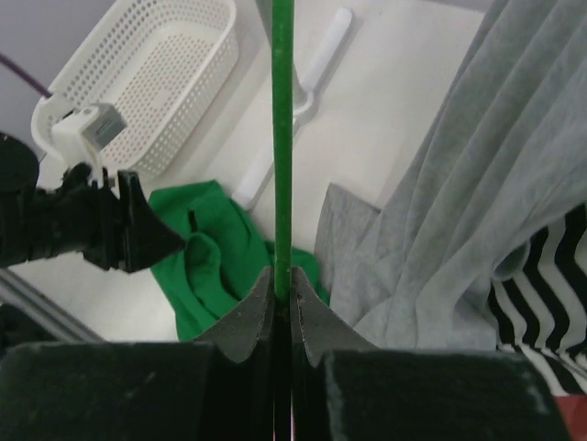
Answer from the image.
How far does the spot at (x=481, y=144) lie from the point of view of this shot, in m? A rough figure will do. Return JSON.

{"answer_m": 0.25}

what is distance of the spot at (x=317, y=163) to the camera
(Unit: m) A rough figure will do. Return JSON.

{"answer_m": 0.53}

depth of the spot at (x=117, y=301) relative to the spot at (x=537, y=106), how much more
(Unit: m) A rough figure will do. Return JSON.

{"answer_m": 0.34}

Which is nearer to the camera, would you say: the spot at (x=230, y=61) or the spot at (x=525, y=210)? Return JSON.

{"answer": "spot at (x=525, y=210)"}

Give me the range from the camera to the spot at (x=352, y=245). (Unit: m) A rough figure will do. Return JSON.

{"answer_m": 0.47}

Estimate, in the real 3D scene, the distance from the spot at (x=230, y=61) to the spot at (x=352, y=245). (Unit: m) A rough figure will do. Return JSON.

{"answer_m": 0.36}

